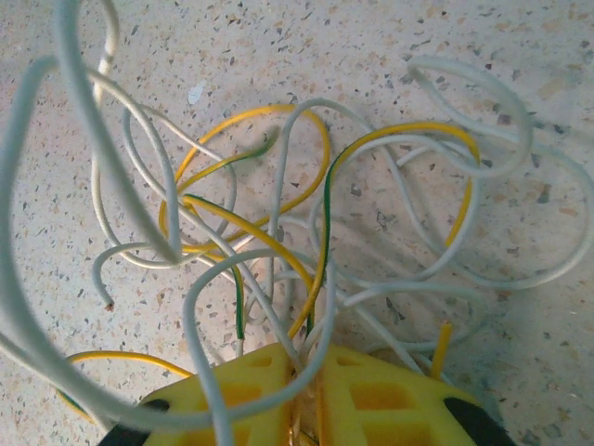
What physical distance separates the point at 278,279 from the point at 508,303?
0.059 metres

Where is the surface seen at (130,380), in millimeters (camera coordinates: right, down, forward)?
(-59, 54, 127)

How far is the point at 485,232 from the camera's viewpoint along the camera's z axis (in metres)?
0.085

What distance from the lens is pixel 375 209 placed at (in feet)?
0.325

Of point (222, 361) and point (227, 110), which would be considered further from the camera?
point (227, 110)

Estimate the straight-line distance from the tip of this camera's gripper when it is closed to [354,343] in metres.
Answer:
0.014

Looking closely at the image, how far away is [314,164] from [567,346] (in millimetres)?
76

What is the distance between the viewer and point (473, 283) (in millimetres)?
84

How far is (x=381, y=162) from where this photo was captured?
0.101 metres

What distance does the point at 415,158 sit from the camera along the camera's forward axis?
0.097 m

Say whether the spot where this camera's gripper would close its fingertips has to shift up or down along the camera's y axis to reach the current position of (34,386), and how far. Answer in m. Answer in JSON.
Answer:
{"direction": "down", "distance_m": 0.032}

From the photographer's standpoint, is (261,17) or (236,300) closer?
(236,300)

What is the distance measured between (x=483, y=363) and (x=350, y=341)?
0.031 meters

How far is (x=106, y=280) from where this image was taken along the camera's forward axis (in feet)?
0.472

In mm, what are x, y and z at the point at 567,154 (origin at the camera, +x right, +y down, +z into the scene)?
(61, -16, 81)

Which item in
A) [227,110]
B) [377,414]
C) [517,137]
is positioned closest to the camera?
[377,414]

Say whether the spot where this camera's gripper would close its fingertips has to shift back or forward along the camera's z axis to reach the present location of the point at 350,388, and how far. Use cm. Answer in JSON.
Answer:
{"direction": "back", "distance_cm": 2.4}

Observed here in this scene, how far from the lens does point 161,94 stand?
15.3cm

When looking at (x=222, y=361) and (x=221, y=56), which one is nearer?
(x=222, y=361)

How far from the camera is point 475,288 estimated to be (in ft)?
0.275

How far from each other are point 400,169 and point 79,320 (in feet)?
0.450

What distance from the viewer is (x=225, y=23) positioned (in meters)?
0.144

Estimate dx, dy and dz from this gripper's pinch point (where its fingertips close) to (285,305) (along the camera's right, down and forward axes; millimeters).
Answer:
(-5, -12, 12)

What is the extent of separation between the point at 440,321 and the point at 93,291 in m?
0.132

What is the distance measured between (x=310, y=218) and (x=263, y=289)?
2.5 centimetres

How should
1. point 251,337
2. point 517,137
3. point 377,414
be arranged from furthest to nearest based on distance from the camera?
point 251,337
point 517,137
point 377,414

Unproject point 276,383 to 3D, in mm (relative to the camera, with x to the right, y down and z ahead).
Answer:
(-4, 30, 71)
